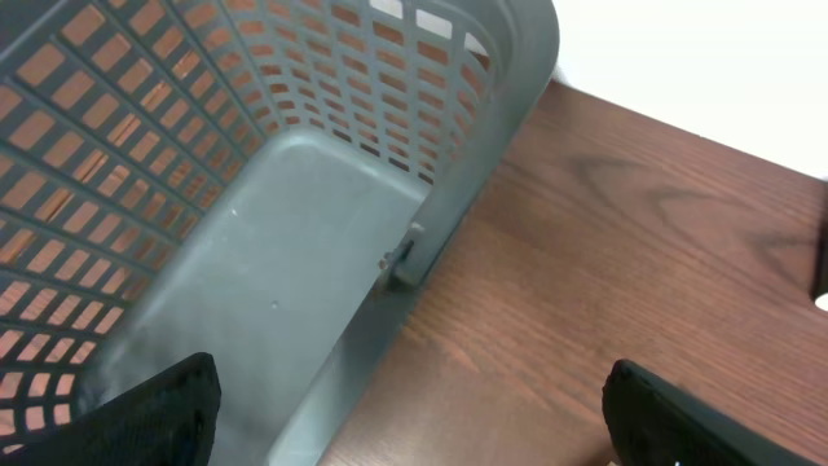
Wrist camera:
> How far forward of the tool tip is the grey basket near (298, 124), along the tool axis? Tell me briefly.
That'd be 39.3 cm.
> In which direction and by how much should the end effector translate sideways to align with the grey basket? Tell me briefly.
Around 13.1 cm to the left.
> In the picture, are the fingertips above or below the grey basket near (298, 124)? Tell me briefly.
The fingertips appear below the grey basket near (298, 124) in the picture.
